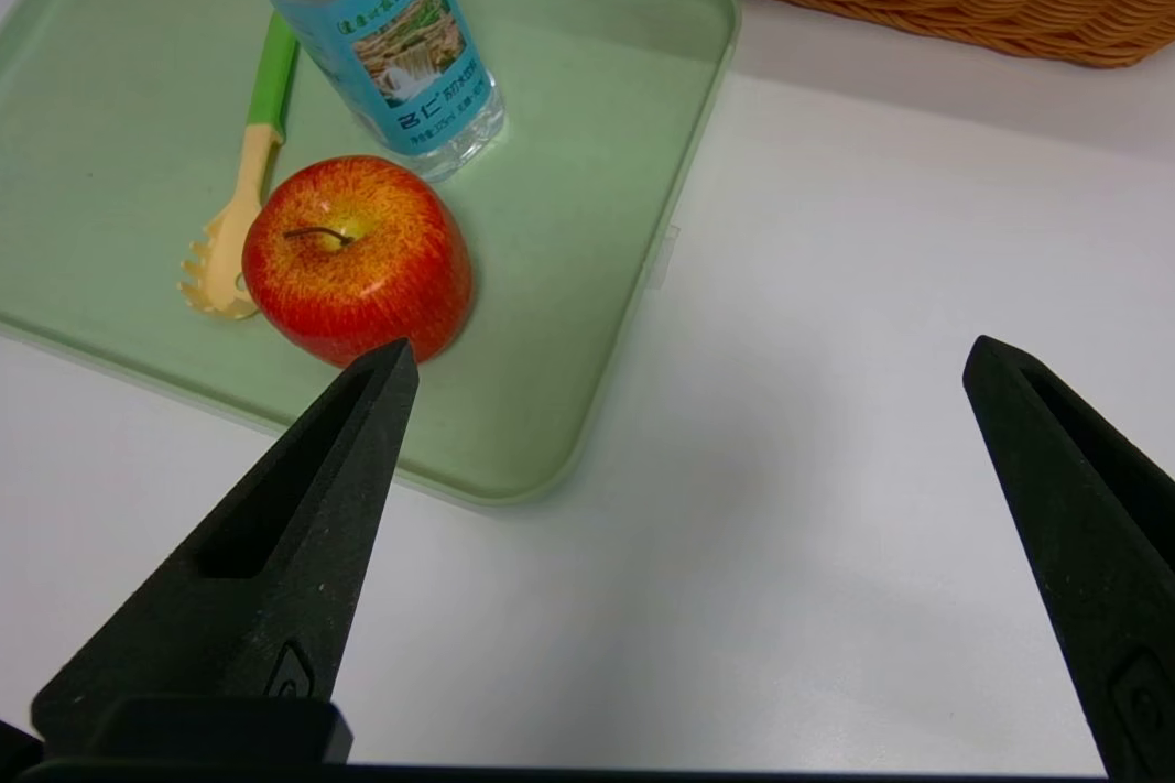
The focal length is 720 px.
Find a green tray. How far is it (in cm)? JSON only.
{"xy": [79, 145], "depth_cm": 36.2}
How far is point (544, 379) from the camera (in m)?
0.296
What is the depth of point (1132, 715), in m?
0.072
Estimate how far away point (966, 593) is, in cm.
25.5
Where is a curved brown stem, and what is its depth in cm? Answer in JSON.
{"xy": [309, 230], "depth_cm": 24.2}
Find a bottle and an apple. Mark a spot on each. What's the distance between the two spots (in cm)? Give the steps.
Bottle: pixel (388, 43), depth ~ 25.3 cm
Apple: pixel (359, 278), depth ~ 24.1 cm
Offset across the image ~ 8.6 cm
Depth offset = 25.3 - 24.1 = 1.2 cm
Total distance = sqrt(offset across the image**2 + depth offset**2) = sqrt(8.6**2 + 1.2**2) = 8.7 cm
